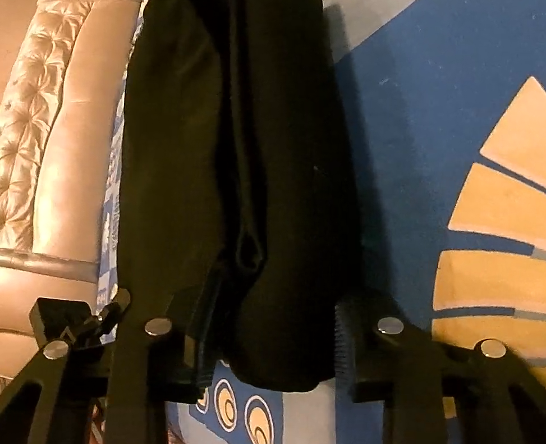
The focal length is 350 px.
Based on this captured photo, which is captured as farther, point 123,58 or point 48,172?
point 123,58

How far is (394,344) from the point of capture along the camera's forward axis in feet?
0.256

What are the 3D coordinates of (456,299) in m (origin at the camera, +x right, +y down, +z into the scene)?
(0.053, 0.024, 0.090)

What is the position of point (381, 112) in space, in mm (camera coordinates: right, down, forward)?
(41, -40, 119)

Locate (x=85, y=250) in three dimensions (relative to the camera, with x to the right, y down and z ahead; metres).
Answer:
(-0.642, 0.114, 1.065)

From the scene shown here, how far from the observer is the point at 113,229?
2.997 feet

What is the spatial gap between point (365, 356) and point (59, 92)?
58.95 inches

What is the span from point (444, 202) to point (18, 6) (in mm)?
2136

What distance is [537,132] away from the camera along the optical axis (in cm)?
6.9

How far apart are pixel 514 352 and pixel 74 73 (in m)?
1.551

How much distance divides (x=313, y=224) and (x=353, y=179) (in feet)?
0.094

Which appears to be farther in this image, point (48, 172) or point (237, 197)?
point (48, 172)

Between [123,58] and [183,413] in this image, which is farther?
[123,58]

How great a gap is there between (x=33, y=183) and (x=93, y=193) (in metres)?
0.252

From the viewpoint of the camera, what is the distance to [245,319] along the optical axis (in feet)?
0.363

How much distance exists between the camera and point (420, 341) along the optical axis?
78 millimetres

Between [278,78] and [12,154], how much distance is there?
4.586ft

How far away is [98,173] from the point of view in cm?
114.1

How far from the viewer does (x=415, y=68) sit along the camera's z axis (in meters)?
0.105

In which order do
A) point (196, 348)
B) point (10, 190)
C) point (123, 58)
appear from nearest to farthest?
point (196, 348) < point (10, 190) < point (123, 58)

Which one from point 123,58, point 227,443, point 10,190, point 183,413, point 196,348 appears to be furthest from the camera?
point 123,58

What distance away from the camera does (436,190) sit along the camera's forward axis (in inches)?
3.88

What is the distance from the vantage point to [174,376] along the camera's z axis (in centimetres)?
7.3
